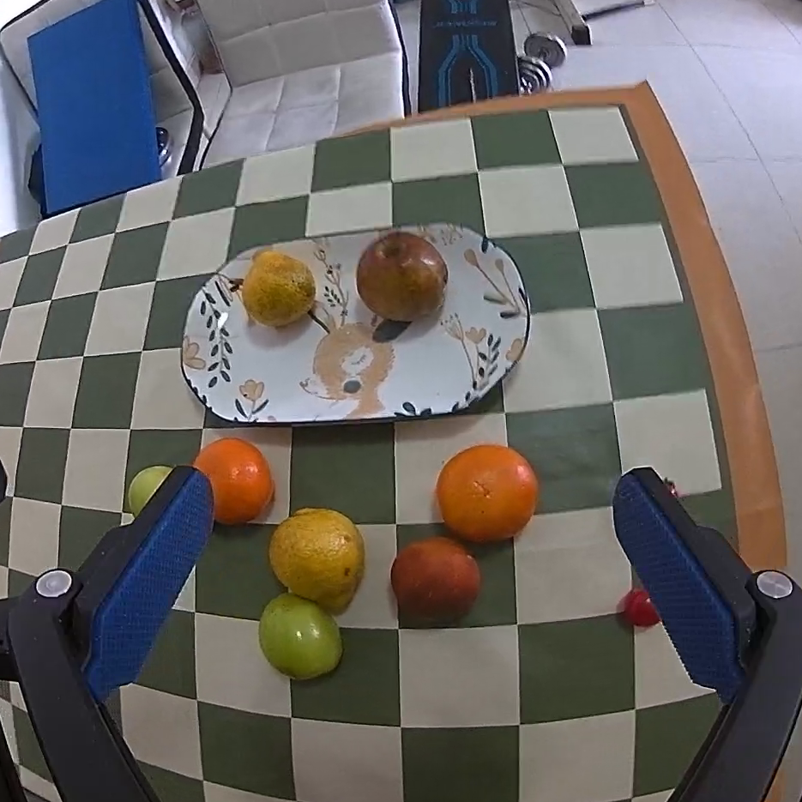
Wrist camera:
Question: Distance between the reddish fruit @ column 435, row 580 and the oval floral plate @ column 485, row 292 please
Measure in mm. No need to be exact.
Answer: 212 millimetres

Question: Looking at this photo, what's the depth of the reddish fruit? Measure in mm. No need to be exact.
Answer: 283 millimetres

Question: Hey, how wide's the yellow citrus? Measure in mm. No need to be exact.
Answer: 59 millimetres

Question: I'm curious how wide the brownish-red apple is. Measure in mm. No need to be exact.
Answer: 64 millimetres

